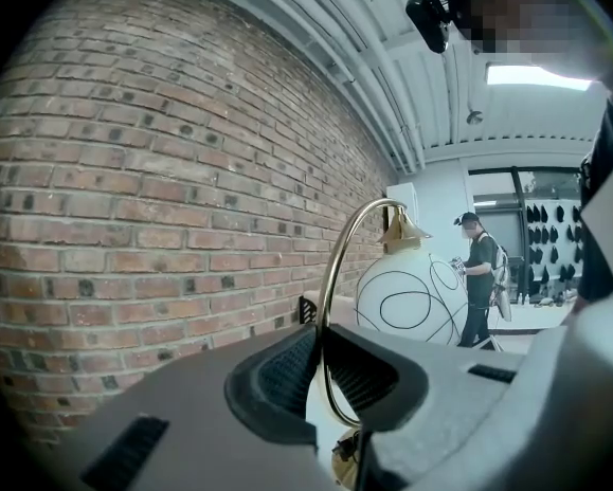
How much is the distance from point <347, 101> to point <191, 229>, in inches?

approx 59.7 inches

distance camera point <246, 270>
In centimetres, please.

Point <246, 270> sits about 47.5 centimetres away.

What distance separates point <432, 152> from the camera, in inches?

Approximately 73.0 inches.

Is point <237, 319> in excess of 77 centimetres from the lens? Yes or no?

No.

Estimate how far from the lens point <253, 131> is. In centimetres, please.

Roughly 48.1 centimetres from the viewpoint.

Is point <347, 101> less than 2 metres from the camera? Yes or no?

Yes.

